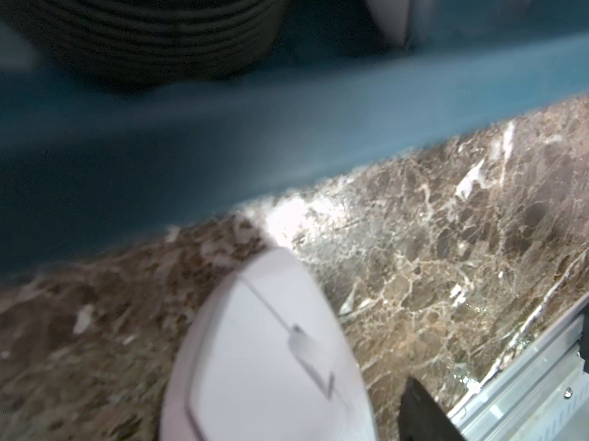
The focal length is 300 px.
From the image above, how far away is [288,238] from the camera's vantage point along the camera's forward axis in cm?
9.3

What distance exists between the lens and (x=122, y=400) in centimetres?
8.5

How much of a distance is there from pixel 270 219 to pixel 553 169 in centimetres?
16.5

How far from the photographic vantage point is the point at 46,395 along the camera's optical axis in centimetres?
7.8

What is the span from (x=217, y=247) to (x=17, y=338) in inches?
1.83

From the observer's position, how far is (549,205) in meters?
0.162

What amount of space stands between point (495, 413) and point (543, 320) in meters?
0.068

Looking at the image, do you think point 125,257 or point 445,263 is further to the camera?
point 445,263

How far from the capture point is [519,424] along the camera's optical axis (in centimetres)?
21.1

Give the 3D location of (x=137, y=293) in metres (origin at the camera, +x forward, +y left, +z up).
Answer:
(0.080, 0.040, -0.017)

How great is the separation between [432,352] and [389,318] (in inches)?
1.66

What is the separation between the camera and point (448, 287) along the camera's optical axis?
0.137 m

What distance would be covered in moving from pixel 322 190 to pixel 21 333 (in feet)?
0.264

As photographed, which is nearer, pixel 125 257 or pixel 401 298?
pixel 125 257

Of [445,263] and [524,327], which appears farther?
[524,327]

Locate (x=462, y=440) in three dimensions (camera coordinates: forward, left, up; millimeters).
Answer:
(67, -39, -48)

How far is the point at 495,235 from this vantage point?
0.144 meters

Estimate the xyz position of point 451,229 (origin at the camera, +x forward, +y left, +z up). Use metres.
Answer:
(0.128, -0.070, -0.004)

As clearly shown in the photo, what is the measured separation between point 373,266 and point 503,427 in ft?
0.624

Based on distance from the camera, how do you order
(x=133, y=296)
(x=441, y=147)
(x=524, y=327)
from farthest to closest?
(x=524, y=327), (x=441, y=147), (x=133, y=296)

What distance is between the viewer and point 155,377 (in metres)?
0.087

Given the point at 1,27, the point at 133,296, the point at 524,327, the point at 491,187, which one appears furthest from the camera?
the point at 524,327

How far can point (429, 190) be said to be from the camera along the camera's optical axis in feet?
0.381
